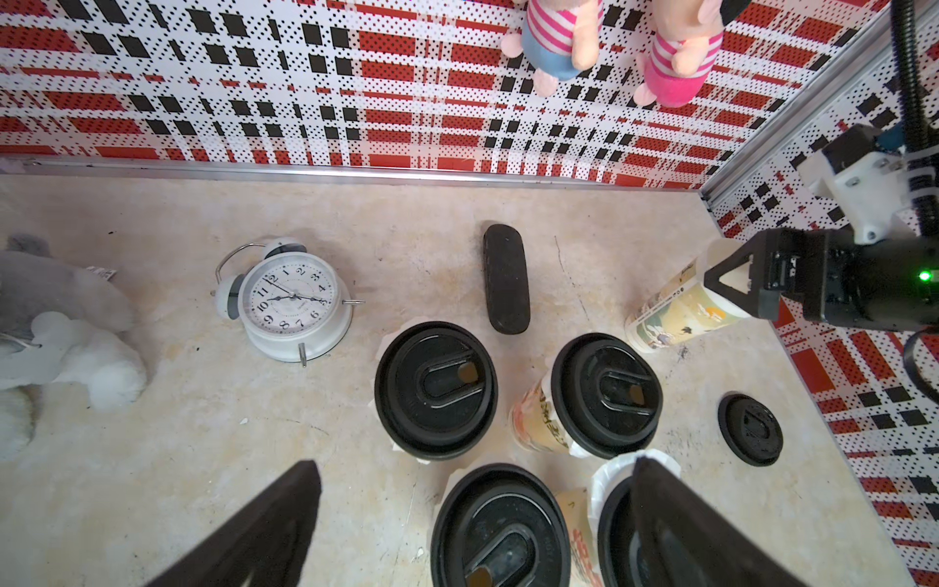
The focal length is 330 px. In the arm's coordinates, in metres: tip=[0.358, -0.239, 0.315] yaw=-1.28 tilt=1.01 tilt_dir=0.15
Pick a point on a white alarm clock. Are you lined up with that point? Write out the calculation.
White alarm clock: pixel (291, 304)
Where the gripper would land if lowered vertically: (412, 489)
Offset right in the picture ≈ -0.153 m
Offset up in the picture ≈ 0.168 m
Picture right, in the arm's axes = (cos(yaw), sin(yaw)) = (cos(-1.28), sin(-1.28)) = (0.287, -0.958)
Picture up, in the arm's axes = (-sin(yaw), cos(yaw)) = (0.958, 0.287)
Move = offset right × picture right + offset up × picture up = -0.153 × (0.287, -0.958) + 0.168 × (0.958, 0.287) = (0.117, 0.195) m
Target = tip + move = (0.358, -0.239) + (0.117, 0.195) = (0.475, -0.044) m
Length of the move = √(0.117² + 0.195²) = 0.227 m
Lined up (within 0.02 m)? 0.227 ≥ 0.02, so no
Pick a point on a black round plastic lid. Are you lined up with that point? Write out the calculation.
Black round plastic lid: pixel (604, 384)
Where the gripper would land if lowered vertically: (412, 489)
Offset right in the picture ≈ 0.127 m
Offset up in the picture ≈ 0.064 m
Picture right, in the arm's axes = (cos(yaw), sin(yaw)) = (cos(-1.28), sin(-1.28)) = (0.287, -0.958)
Picture up, in the arm's axes = (-sin(yaw), cos(yaw)) = (0.958, 0.287)
Move = offset right × picture right + offset up × picture up = 0.127 × (0.287, -0.958) + 0.064 × (0.958, 0.287) = (0.098, -0.103) m
Target = tip + move = (0.358, -0.239) + (0.098, -0.103) = (0.456, -0.342) m
Length of the move = √(0.098² + (-0.103)²) = 0.142 m
Lined up (within 0.02 m)? 0.142 ≥ 0.02, so no
